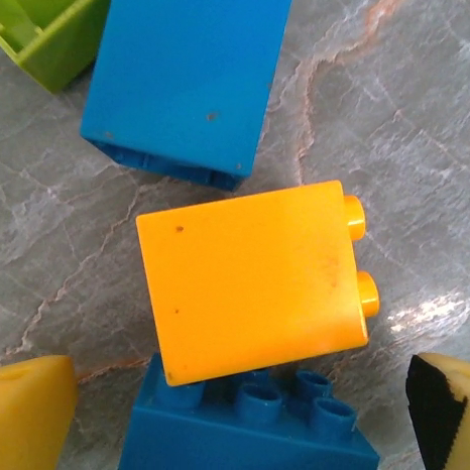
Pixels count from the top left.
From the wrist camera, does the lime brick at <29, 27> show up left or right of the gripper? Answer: left
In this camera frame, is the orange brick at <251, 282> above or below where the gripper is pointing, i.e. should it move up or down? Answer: up
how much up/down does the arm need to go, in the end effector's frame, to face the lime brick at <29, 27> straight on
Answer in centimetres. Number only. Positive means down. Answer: -7.4
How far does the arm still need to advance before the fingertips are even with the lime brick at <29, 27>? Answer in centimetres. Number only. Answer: 2.5
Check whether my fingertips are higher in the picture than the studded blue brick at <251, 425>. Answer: yes
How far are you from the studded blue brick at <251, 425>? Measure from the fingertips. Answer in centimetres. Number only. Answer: 1.9
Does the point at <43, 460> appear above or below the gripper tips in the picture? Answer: below
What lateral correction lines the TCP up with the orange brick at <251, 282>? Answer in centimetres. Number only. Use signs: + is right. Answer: +0.3
